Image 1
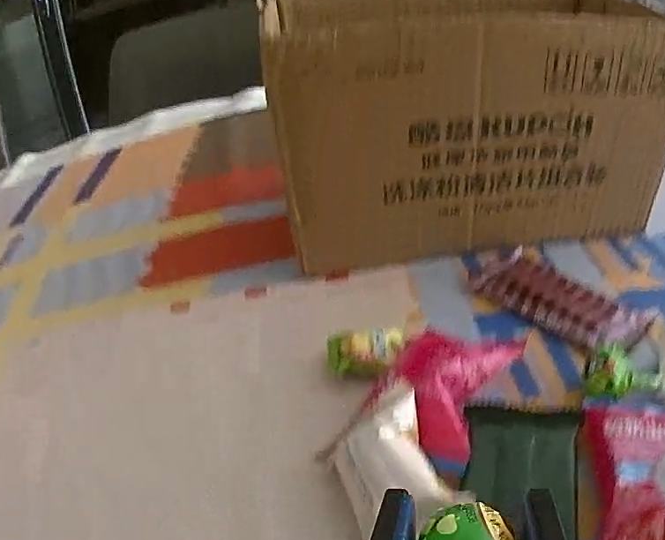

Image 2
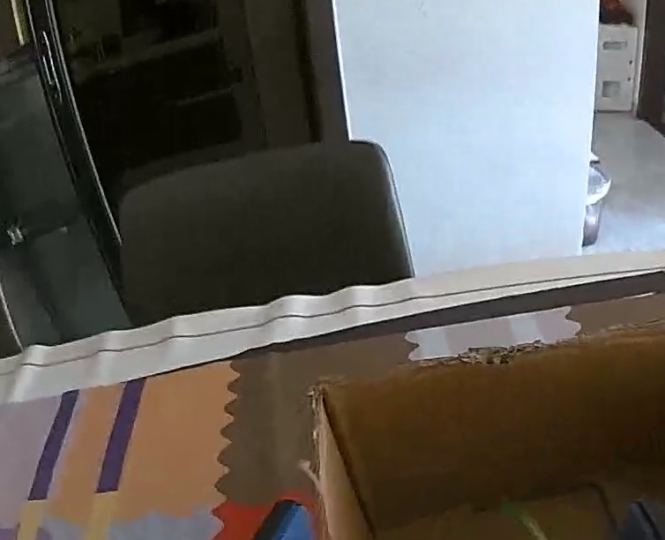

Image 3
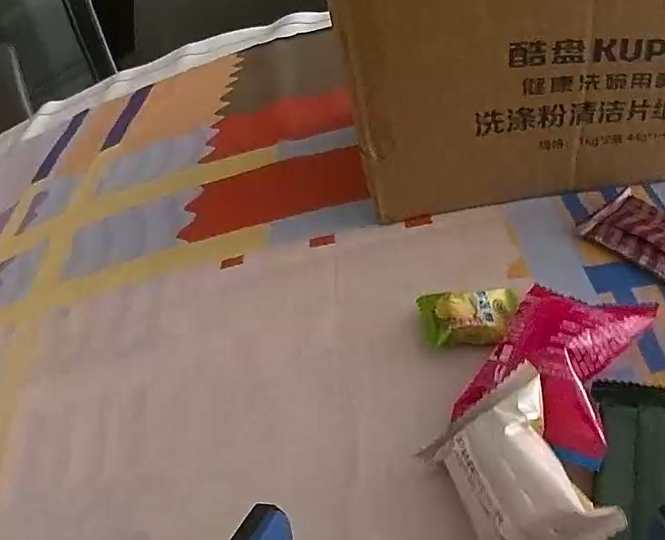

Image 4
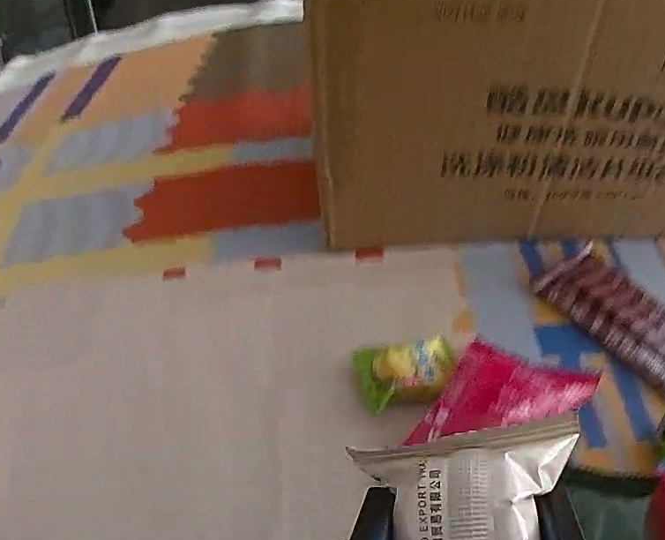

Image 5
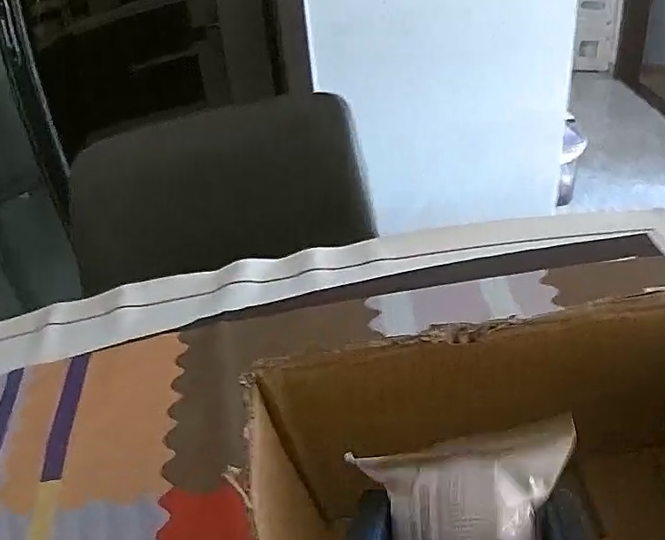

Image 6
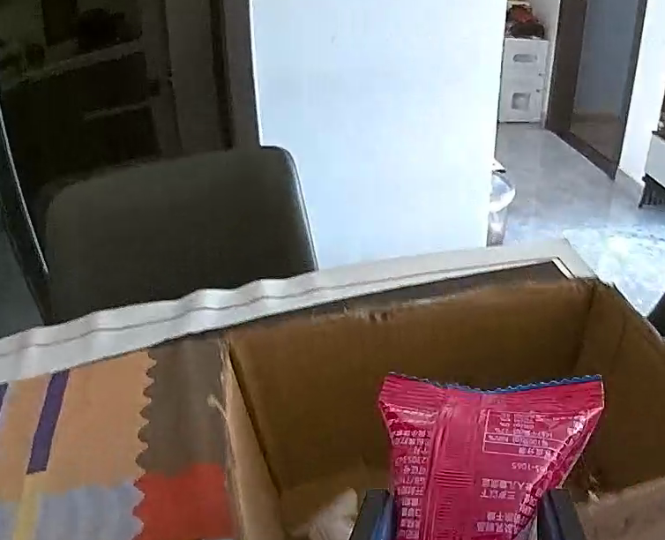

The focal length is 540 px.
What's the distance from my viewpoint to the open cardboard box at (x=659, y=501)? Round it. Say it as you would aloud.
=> nineteen centimetres
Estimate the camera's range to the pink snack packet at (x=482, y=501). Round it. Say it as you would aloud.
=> eleven centimetres
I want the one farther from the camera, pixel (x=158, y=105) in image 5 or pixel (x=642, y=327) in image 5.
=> pixel (x=158, y=105) in image 5
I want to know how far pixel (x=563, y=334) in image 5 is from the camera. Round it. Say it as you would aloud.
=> twenty-one centimetres
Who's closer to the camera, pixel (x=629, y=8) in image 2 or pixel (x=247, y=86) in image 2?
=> pixel (x=247, y=86) in image 2
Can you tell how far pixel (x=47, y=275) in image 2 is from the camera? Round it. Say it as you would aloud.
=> one hundred sixty-seven centimetres
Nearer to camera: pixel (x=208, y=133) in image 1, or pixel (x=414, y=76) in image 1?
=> pixel (x=414, y=76) in image 1
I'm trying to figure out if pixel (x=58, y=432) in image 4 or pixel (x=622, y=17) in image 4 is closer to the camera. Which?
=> pixel (x=622, y=17) in image 4
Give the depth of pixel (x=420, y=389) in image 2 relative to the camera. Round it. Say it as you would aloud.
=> twenty-five centimetres
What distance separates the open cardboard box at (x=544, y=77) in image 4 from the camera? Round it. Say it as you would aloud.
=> nineteen centimetres
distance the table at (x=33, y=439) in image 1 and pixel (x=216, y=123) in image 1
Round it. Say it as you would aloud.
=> forty-three centimetres
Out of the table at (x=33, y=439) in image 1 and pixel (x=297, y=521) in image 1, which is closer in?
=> pixel (x=297, y=521) in image 1
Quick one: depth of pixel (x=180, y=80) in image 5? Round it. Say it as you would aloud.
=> three hundred one centimetres
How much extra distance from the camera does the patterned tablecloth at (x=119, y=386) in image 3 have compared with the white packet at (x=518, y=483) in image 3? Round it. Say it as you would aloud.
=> eleven centimetres
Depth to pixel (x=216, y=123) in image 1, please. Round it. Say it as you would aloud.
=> sixty-one centimetres
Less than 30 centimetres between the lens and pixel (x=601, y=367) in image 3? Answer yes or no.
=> yes
